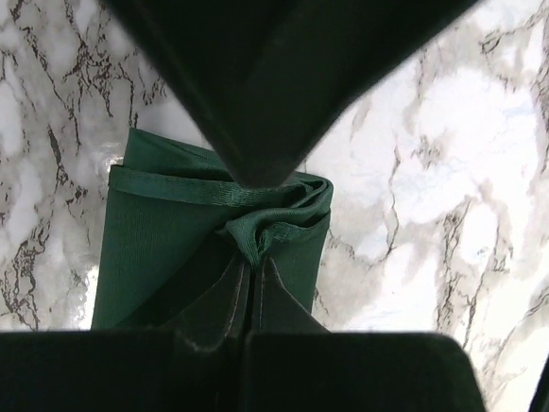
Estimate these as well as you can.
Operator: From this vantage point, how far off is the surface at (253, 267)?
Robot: Somewhere near 0.127 m.
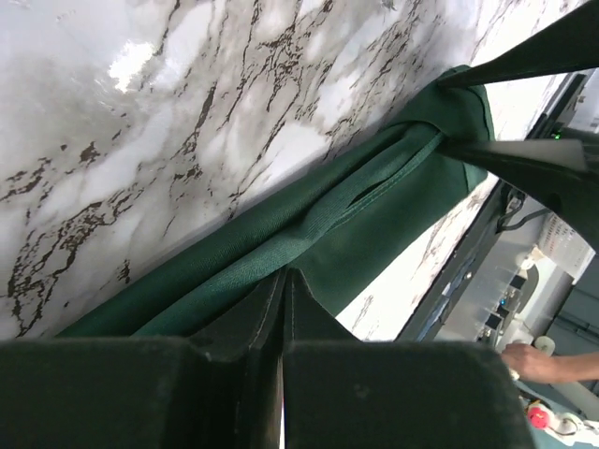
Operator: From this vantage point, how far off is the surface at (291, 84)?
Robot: Somewhere near 0.120 m.
